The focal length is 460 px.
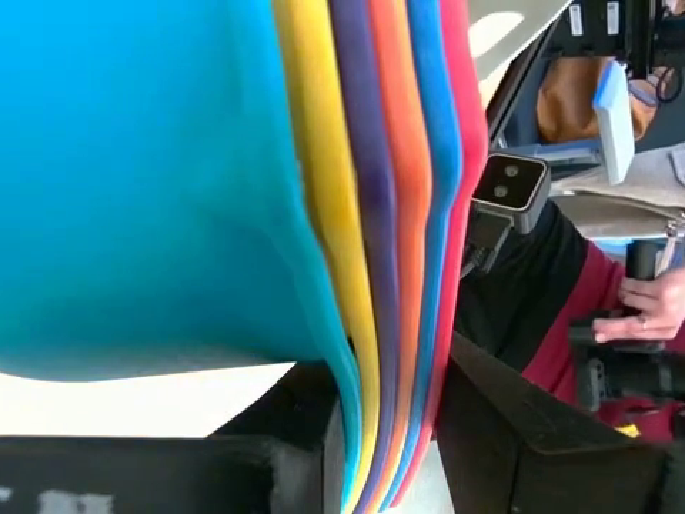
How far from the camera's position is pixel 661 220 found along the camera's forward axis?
1.042m

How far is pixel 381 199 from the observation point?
0.205 feet

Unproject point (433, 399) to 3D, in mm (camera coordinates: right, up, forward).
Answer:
(17, -27, 88)

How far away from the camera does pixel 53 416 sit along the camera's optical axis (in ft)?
0.501

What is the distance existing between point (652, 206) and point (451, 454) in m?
1.182

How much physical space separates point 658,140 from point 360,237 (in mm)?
1236

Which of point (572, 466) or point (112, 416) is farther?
point (112, 416)

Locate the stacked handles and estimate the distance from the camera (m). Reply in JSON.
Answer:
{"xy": [381, 427], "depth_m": 0.085}

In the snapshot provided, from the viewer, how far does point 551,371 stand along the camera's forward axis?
0.662m

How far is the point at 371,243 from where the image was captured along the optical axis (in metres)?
0.066

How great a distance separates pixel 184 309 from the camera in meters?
0.076

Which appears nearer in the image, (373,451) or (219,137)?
(219,137)

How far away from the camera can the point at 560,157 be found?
1.018 m

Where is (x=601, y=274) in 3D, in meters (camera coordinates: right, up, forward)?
(0.380, -0.026, 0.672)

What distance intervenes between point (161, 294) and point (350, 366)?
3.3cm

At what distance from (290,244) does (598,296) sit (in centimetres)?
70.9

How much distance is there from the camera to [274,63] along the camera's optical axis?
53mm
